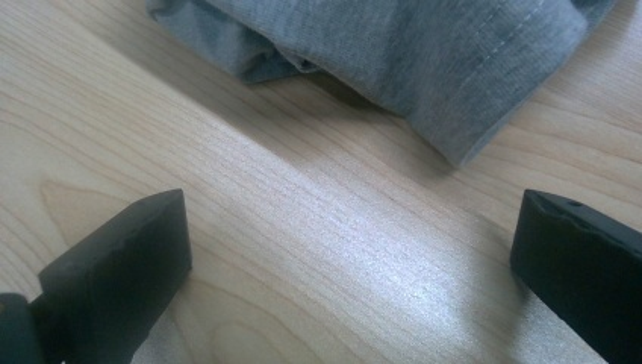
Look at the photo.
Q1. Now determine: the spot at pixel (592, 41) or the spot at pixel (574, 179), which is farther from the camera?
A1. the spot at pixel (592, 41)

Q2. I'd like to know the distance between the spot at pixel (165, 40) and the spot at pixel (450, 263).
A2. approximately 0.138 m

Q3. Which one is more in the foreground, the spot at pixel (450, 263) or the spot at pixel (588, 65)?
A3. the spot at pixel (450, 263)

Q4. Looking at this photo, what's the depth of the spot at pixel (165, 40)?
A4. approximately 0.137 m

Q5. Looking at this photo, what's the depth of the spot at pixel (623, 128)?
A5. approximately 0.117 m

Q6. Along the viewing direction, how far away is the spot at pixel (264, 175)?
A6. approximately 0.109 m

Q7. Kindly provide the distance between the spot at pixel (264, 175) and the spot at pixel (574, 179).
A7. approximately 0.103 m

